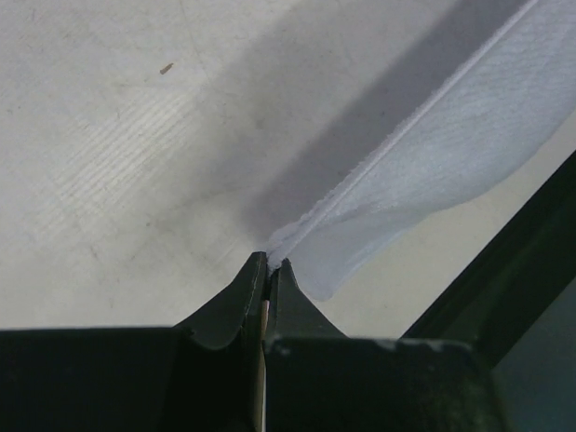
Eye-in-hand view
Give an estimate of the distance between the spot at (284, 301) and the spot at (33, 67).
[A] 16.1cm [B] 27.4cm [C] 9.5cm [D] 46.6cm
B

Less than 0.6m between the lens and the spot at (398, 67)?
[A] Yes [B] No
A

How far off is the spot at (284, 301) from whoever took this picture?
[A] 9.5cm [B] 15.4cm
A

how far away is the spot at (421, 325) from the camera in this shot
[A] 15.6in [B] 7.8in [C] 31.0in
A

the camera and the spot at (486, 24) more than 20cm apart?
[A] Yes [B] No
A

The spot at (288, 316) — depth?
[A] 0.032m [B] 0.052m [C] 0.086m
C

